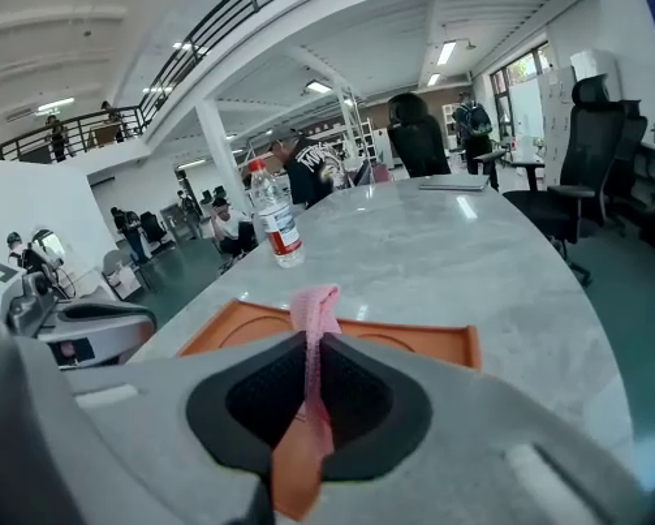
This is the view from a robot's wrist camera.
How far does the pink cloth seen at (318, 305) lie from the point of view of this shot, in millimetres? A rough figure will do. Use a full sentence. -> The pink cloth seen at (318, 305) lies at roughly 106 mm from the camera.
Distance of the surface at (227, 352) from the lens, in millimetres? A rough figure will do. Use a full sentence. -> From where the picture was taken, the surface at (227, 352) is about 75 mm away.
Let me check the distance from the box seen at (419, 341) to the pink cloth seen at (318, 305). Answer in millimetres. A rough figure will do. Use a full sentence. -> The segment joining the box seen at (419, 341) and the pink cloth seen at (318, 305) has a length of 85 mm.
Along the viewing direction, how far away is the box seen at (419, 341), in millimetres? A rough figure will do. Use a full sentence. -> From where the picture was taken, the box seen at (419, 341) is about 135 mm away.
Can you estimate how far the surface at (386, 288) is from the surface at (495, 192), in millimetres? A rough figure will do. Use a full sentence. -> In the real scene, the surface at (495, 192) and the surface at (386, 288) are separated by 500 mm, point to point.
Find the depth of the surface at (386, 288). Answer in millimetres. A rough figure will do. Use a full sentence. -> The surface at (386, 288) sits 290 mm from the camera.
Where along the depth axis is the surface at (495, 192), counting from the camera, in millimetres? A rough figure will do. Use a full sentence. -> Along the camera's viewing axis, the surface at (495, 192) is 459 mm out.
